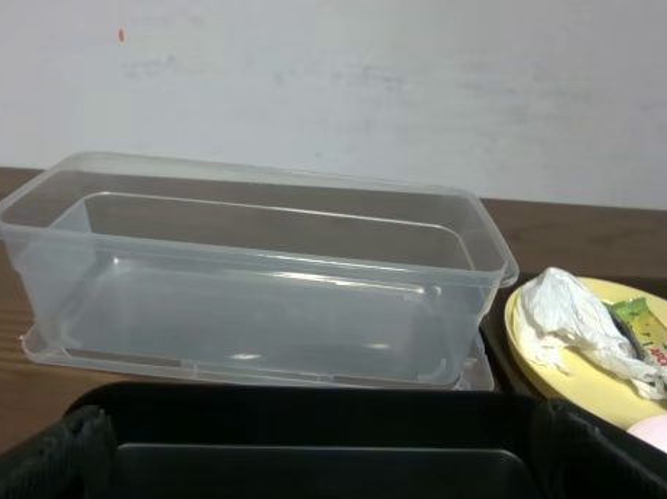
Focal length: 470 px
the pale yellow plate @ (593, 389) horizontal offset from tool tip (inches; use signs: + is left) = -7.7
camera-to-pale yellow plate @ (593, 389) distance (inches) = 13.1
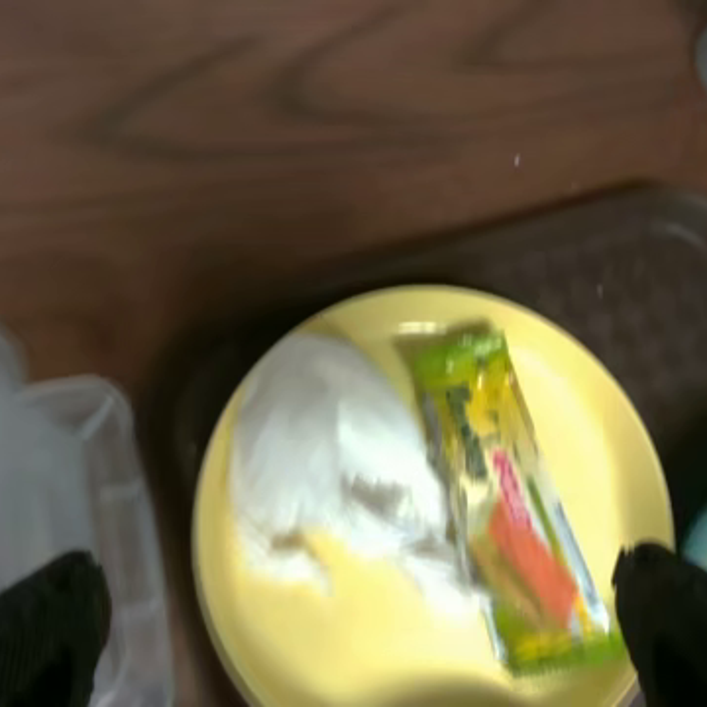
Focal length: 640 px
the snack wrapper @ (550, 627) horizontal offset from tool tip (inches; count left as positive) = -2.9
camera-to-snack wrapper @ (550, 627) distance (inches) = 9.4
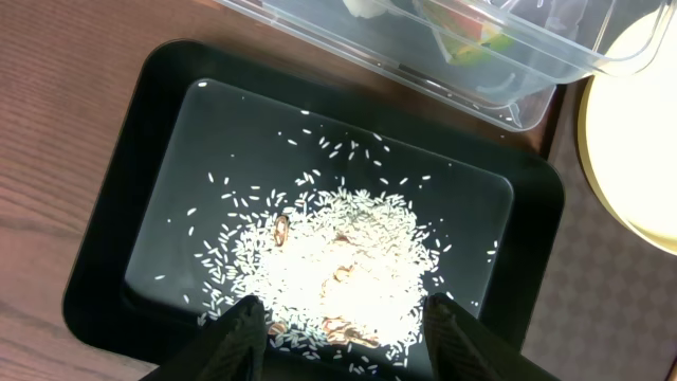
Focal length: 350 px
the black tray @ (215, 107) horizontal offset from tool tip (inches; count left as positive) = 3.4
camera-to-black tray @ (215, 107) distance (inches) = 9.4
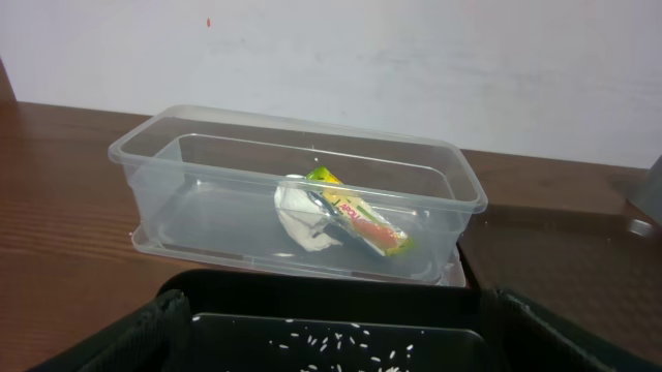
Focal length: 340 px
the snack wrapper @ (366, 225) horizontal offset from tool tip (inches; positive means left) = -1.1
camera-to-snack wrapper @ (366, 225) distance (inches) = 11.4
